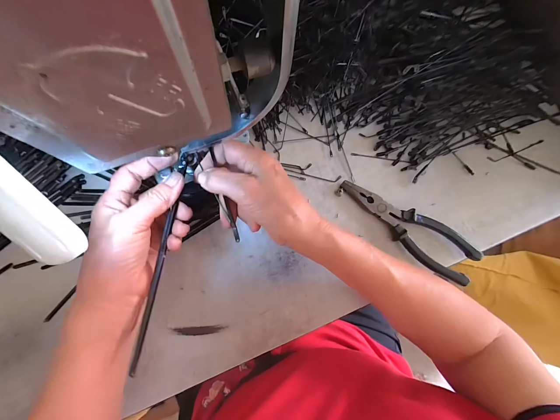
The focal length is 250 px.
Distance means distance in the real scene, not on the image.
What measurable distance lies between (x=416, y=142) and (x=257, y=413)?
350 mm

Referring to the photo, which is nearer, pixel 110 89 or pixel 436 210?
pixel 110 89

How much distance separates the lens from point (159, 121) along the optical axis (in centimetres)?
12.2

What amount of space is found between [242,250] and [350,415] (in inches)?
7.21

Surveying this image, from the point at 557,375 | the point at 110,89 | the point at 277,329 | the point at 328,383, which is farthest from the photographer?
the point at 557,375

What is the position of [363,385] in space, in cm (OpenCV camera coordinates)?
(8.0, 16.9, 24.5)

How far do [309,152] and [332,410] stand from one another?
26.7 cm

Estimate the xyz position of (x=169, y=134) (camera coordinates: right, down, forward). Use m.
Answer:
(-0.059, -0.040, 0.134)

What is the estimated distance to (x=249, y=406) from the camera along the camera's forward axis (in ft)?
0.78

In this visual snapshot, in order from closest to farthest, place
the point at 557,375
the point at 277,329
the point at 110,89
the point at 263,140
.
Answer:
the point at 110,89
the point at 277,329
the point at 263,140
the point at 557,375

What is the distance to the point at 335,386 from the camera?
0.25m

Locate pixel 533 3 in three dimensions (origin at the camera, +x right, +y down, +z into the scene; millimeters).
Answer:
(348, -284, 349)

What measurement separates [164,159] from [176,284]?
0.453ft

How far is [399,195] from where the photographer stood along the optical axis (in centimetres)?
32.6

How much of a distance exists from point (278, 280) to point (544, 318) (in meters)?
0.97

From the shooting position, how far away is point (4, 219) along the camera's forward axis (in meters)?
0.11

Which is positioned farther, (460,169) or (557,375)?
(557,375)

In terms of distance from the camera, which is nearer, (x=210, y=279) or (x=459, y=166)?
(x=210, y=279)

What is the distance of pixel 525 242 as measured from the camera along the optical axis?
101.8 cm

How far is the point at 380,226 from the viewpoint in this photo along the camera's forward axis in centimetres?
31.1

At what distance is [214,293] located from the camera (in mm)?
286

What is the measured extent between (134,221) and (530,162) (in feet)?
1.56

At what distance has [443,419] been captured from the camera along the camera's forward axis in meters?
0.19
